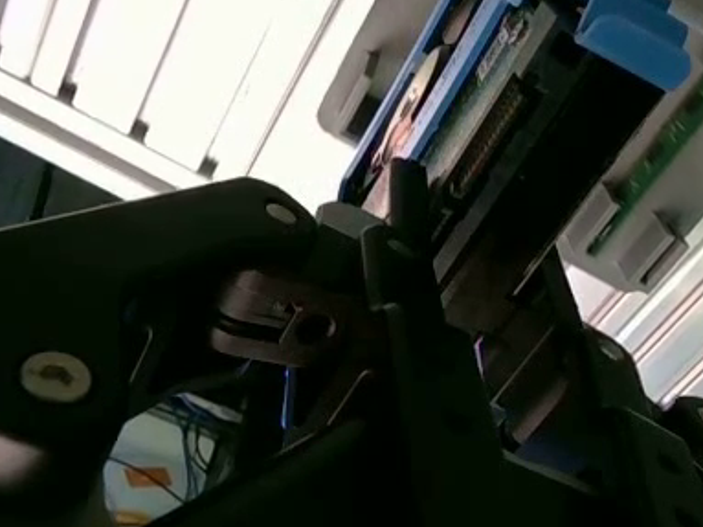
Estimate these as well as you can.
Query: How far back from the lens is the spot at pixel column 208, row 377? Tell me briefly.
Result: The camera is 11 centimeters from the spot at pixel column 208, row 377.
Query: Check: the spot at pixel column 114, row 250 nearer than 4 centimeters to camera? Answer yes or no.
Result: No
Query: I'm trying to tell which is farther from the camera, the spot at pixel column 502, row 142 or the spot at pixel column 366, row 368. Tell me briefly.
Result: That would be the spot at pixel column 502, row 142.
